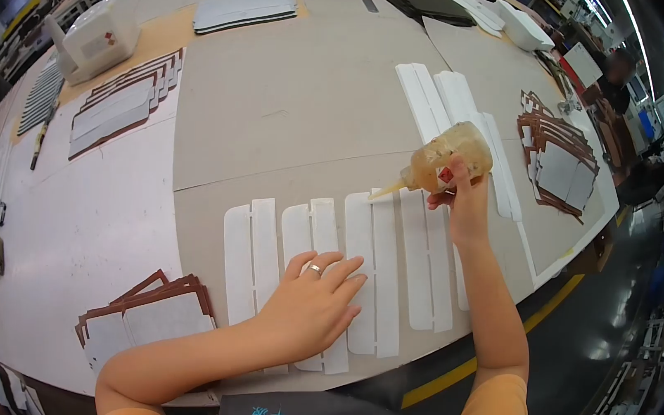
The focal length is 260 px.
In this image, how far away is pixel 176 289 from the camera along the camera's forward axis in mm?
269

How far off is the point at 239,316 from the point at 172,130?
30.6 cm

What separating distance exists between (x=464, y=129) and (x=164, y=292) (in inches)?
16.48

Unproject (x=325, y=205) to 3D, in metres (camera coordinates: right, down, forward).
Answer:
(-0.008, -0.003, 0.335)

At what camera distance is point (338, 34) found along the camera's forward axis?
43.9 cm

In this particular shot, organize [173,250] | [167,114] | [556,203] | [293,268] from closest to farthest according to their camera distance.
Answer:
[293,268] → [173,250] → [167,114] → [556,203]

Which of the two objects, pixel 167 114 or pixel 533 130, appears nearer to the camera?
pixel 167 114

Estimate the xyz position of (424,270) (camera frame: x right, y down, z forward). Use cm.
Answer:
(12.9, 8.6, 33.0)

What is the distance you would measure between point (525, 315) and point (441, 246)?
1513 millimetres

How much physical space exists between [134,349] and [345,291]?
22.6cm

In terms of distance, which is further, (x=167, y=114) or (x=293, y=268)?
(x=167, y=114)

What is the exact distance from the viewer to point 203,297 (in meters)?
0.274

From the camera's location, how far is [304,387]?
257 millimetres

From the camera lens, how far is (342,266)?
25.3 centimetres

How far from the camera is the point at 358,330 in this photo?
29.1 cm

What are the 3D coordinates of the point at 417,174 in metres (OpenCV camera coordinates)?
(0.100, -0.039, 0.286)

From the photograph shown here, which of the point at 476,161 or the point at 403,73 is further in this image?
the point at 403,73

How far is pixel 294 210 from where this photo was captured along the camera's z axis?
1.073ft

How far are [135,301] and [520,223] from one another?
0.641 meters

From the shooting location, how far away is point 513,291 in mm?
341

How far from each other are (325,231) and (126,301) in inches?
11.84

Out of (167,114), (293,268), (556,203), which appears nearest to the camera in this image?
(293,268)

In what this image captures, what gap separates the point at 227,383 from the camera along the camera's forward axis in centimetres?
24.8
